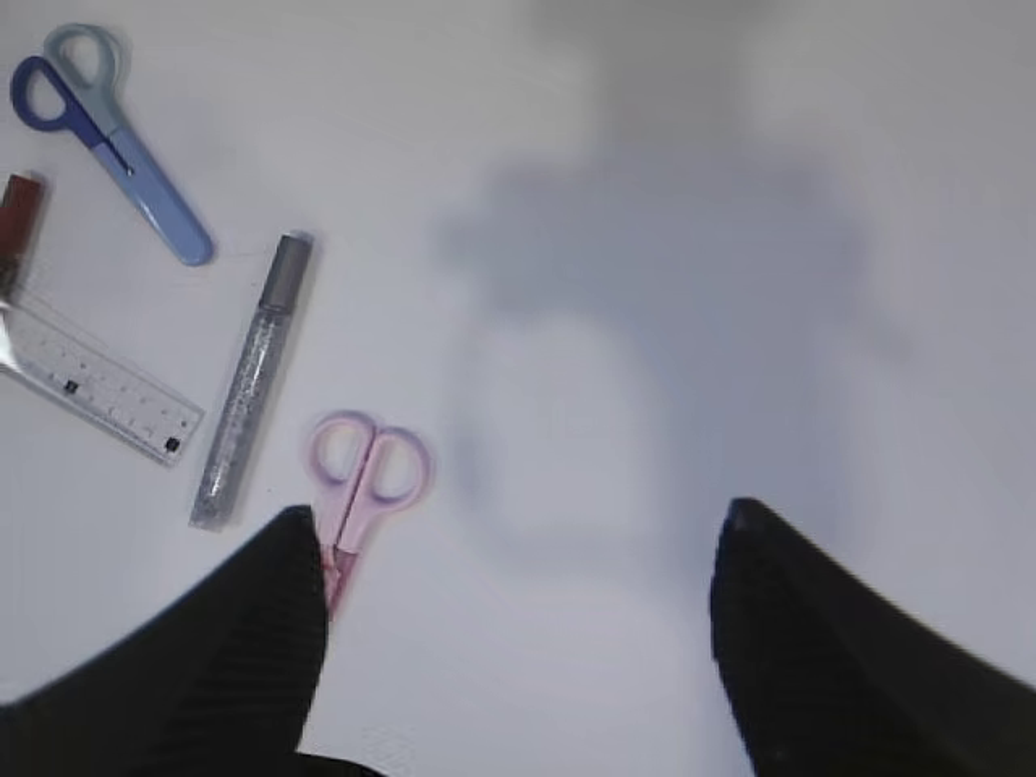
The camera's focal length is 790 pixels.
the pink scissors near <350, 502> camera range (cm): 33.5
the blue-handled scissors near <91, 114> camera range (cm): 34.9
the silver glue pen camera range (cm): 33.5
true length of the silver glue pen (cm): 12.9
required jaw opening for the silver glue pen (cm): 1.6
